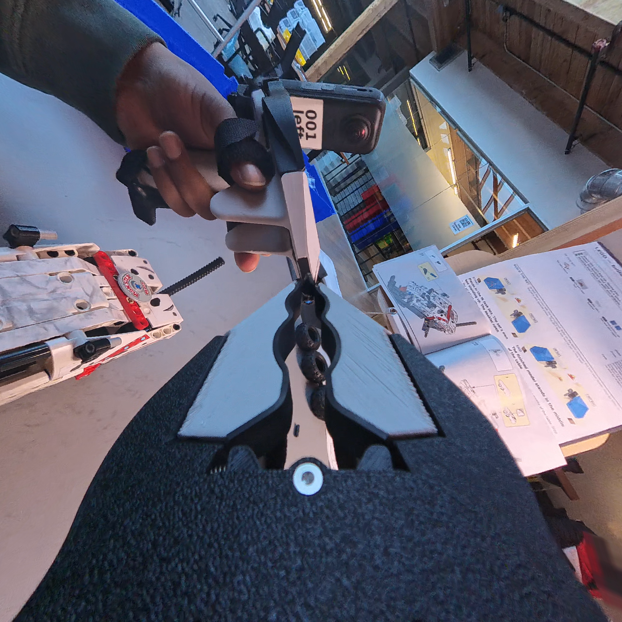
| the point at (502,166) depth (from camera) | 3679 mm |
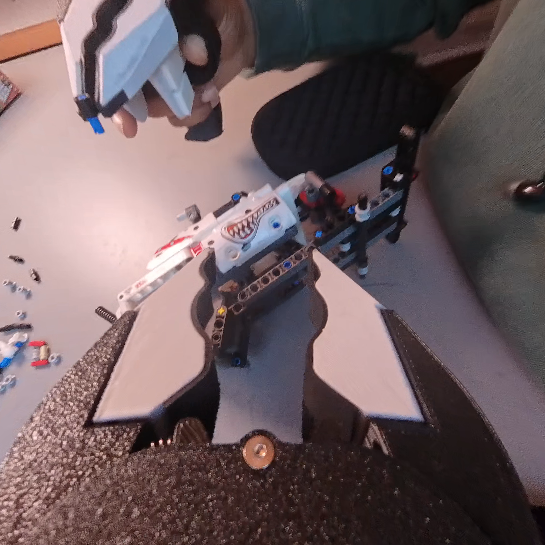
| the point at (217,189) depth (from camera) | 288 mm |
